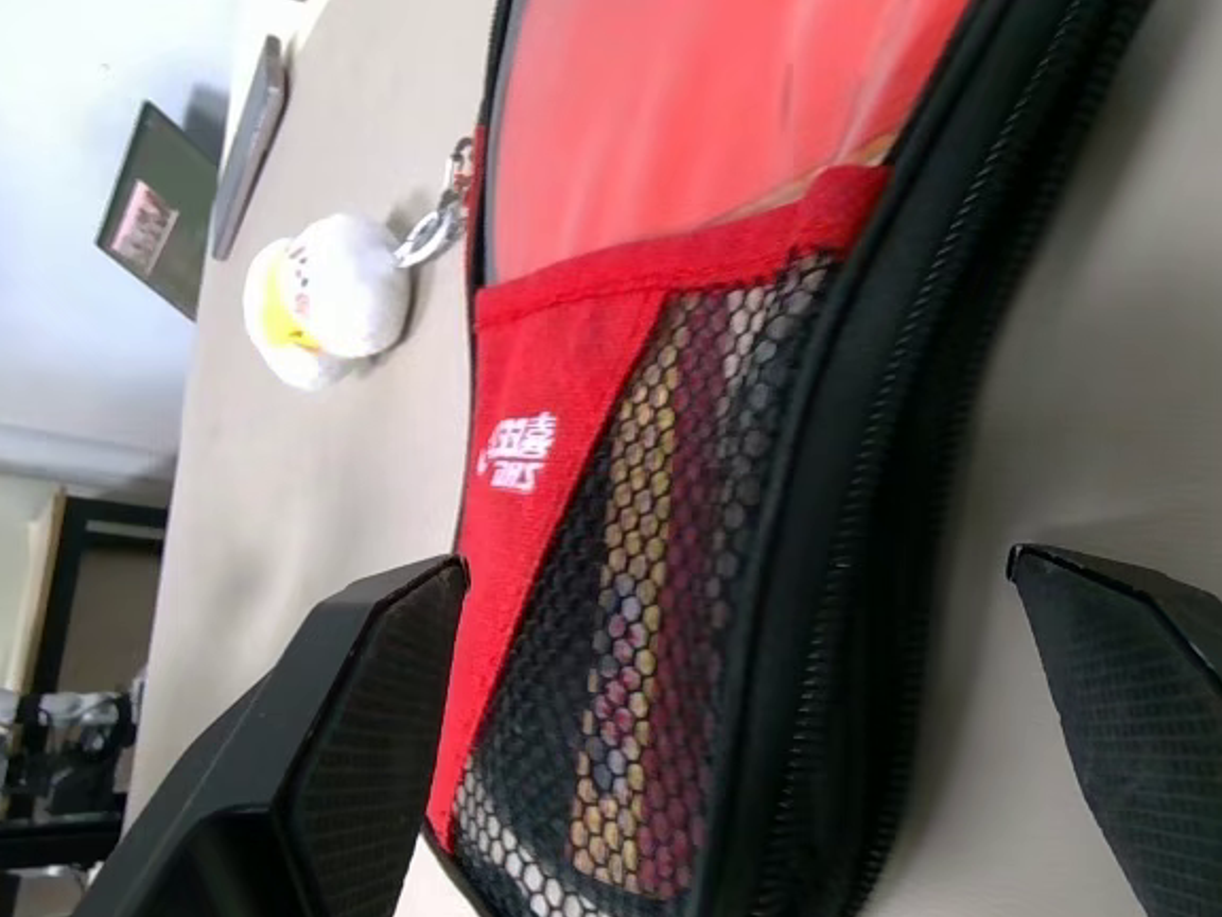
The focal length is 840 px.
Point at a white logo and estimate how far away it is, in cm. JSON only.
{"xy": [522, 440], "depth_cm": 16.4}
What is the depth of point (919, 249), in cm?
9.9
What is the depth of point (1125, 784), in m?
0.079
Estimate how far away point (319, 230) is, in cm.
29.3
